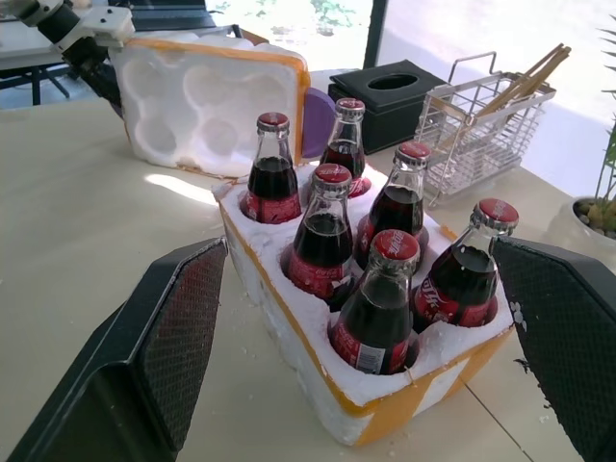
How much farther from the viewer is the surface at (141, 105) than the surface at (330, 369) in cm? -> Around 25.0 cm deeper.
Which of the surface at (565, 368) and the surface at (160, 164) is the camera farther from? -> Farther: the surface at (160, 164)
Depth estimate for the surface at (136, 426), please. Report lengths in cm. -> Its depth is about 6.2 cm.
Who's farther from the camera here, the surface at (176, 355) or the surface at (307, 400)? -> The surface at (307, 400).
